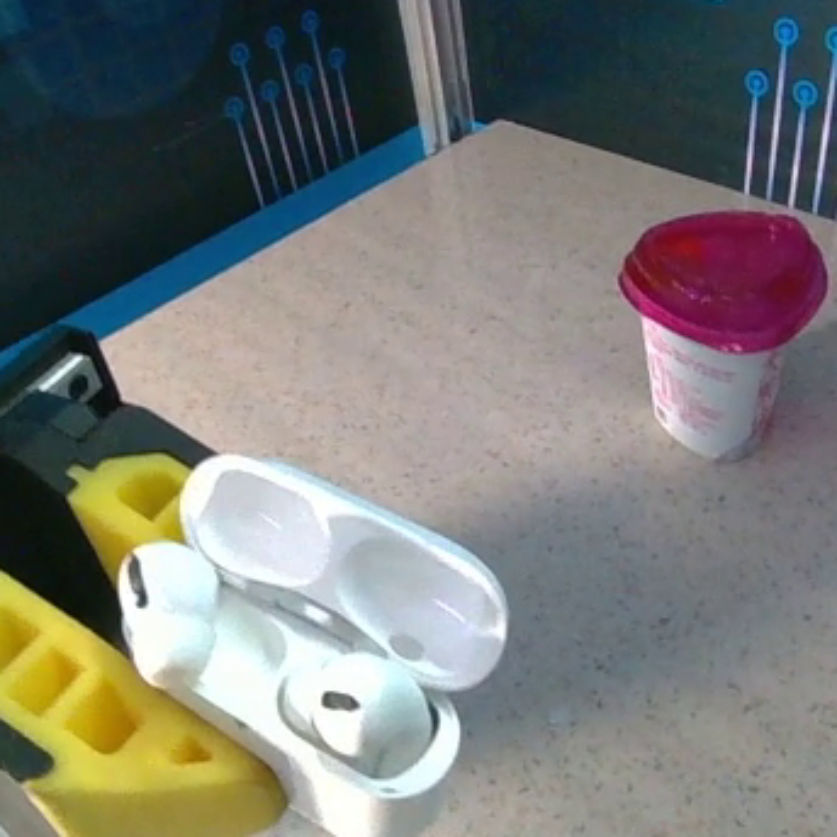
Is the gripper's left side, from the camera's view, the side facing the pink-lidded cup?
no
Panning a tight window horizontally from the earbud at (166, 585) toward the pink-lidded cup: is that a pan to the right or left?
right
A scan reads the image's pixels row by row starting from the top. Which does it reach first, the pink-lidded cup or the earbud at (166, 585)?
the pink-lidded cup
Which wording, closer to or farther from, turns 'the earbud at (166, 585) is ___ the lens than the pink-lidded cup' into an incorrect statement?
farther from
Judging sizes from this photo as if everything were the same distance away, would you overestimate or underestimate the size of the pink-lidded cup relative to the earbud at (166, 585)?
underestimate
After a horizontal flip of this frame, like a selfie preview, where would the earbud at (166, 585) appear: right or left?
right
